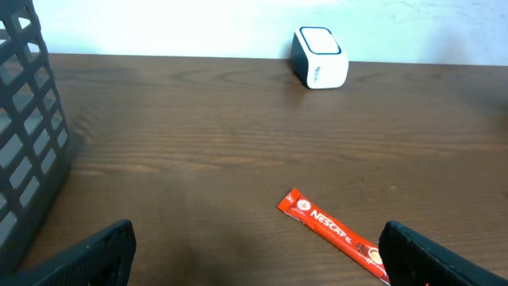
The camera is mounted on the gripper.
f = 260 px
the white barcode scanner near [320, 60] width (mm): 115
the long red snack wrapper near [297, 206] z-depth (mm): 282
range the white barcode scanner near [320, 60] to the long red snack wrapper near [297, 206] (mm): 309
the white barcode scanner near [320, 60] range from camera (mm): 481
